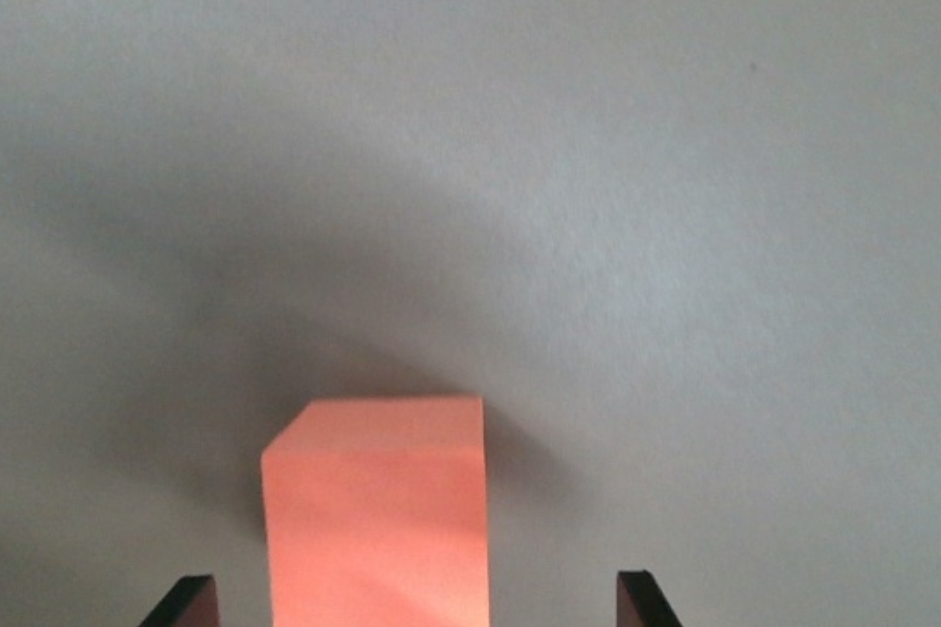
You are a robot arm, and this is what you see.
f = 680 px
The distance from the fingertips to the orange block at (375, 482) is 32 millimetres.
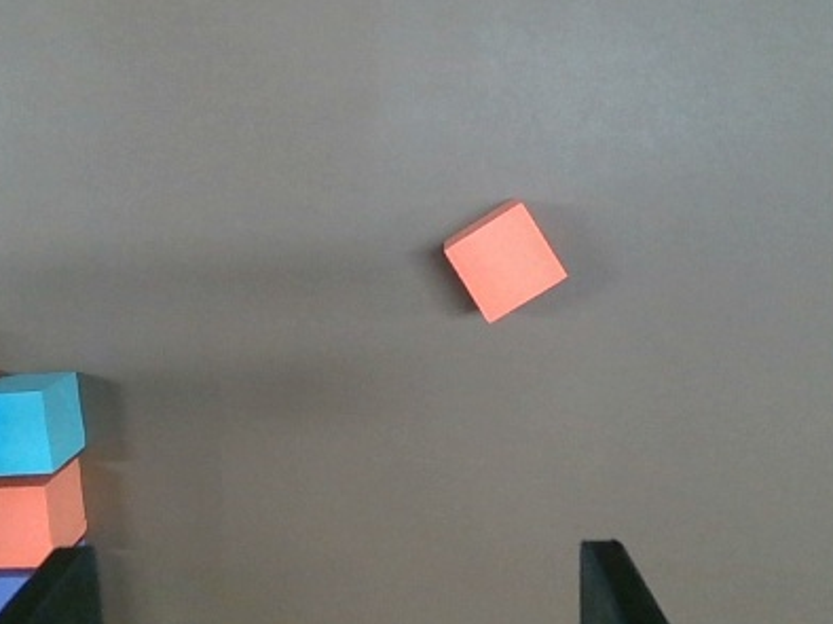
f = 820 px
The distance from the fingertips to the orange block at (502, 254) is 400 millimetres.
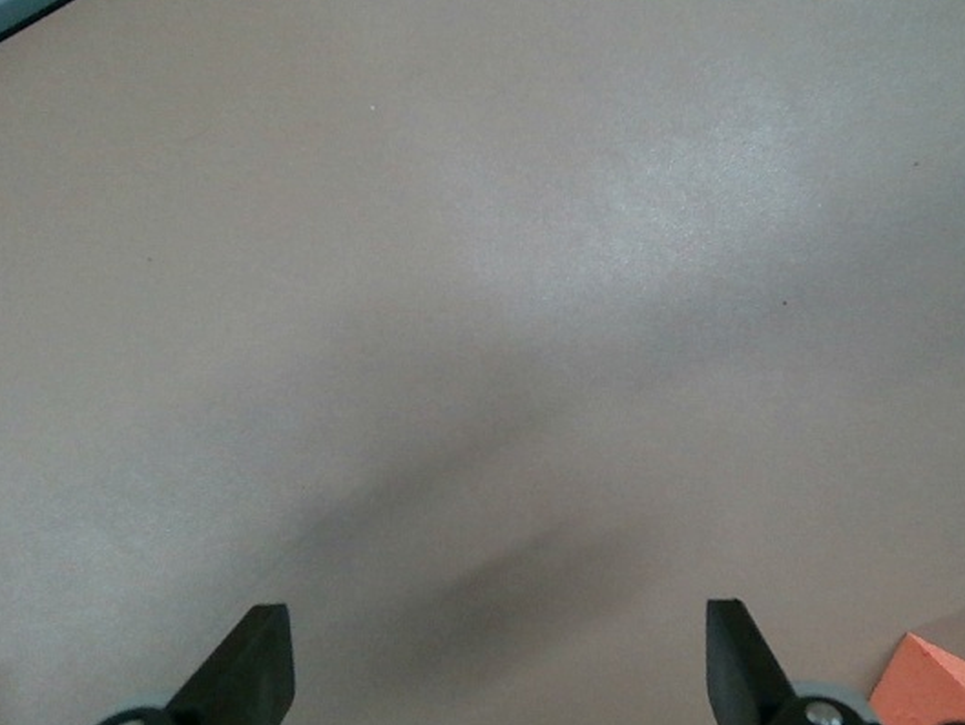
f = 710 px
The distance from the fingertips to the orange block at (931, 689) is 195 millimetres.
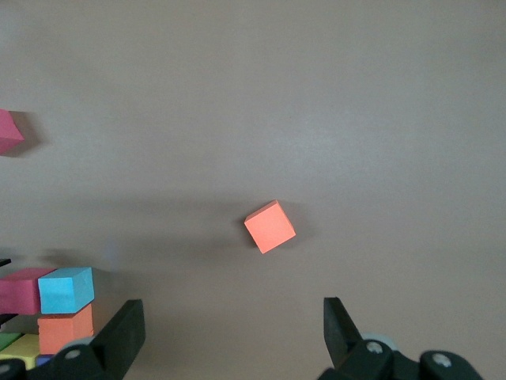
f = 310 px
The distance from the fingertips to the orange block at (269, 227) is 324 millimetres.
